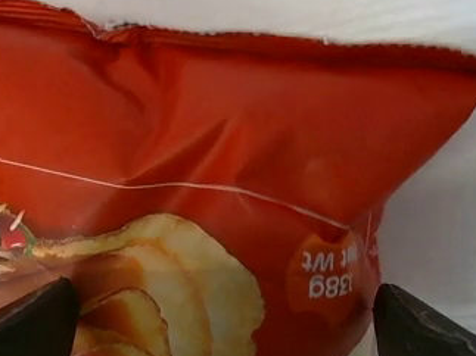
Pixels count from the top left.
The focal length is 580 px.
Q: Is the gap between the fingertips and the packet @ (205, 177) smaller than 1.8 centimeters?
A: No
